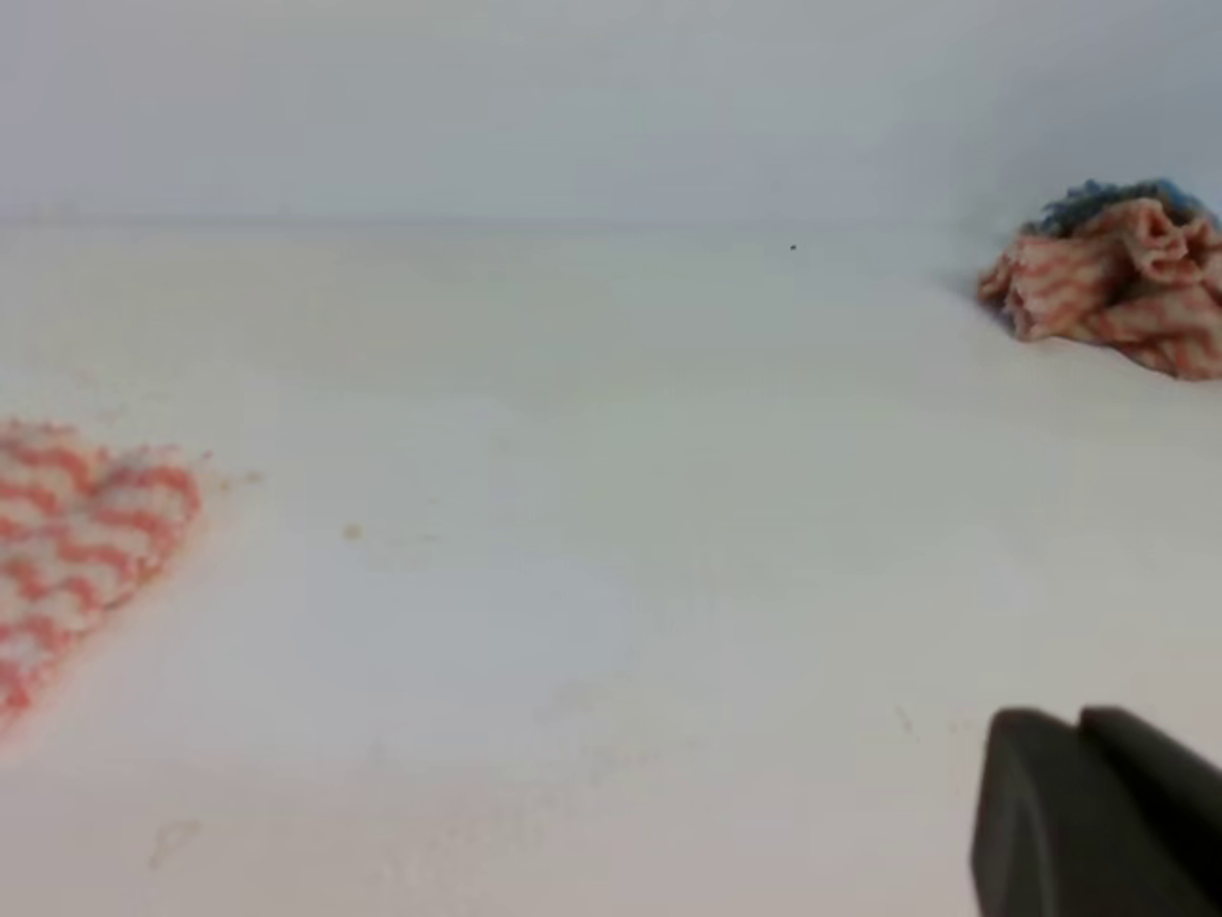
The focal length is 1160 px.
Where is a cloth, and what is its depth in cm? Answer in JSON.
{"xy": [1131, 285], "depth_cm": 56.2}
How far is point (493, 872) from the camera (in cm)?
29.7
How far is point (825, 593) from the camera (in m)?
0.40
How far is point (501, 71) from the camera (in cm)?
55.4
